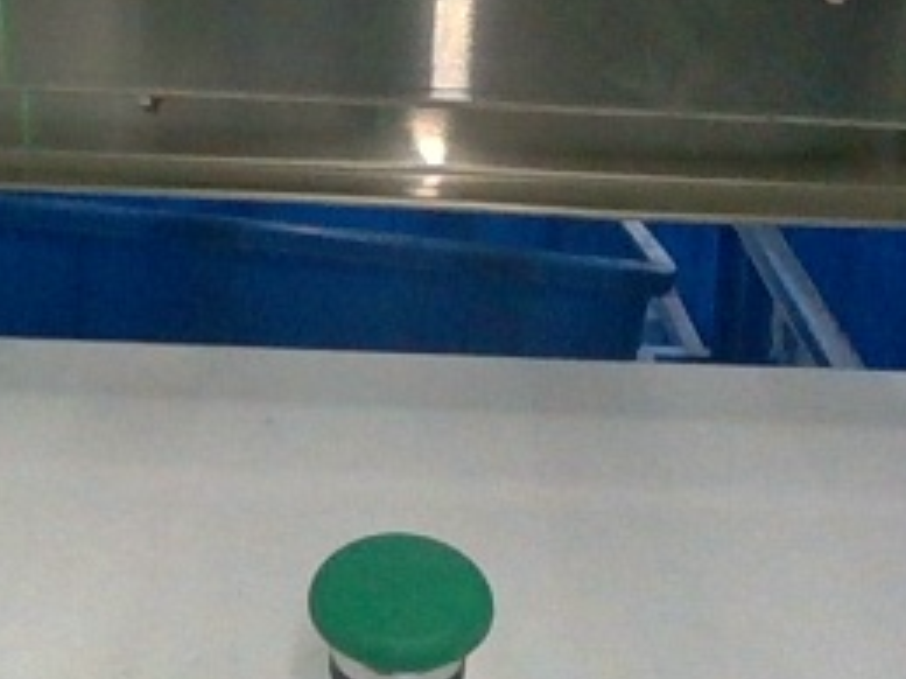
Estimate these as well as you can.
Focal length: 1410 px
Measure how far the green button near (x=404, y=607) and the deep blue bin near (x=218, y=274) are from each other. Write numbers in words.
fifty-one centimetres
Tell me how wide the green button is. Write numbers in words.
four centimetres
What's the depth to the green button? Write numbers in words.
twenty-nine centimetres
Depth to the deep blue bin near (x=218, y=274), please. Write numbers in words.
seventy-eight centimetres
